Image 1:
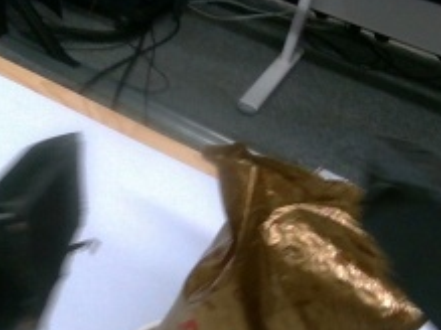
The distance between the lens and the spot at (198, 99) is 59.4 inches.
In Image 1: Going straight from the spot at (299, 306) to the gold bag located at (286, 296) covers 0.2 inches.
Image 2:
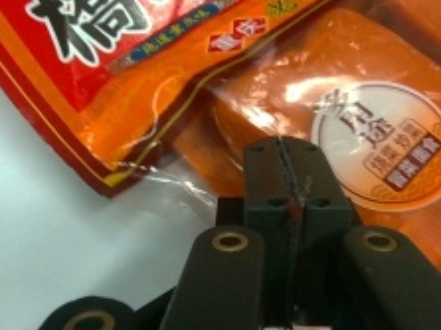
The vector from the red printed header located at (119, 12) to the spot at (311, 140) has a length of 2.9 inches.
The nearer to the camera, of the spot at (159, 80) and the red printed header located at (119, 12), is the spot at (159, 80).
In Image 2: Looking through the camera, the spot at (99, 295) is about 4.2 inches away.
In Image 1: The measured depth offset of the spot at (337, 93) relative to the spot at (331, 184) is 60.4 inches.
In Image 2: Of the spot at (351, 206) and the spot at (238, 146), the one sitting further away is the spot at (238, 146).
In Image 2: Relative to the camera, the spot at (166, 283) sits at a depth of 4.3 inches.
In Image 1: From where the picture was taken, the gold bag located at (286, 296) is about 6.4 inches away.
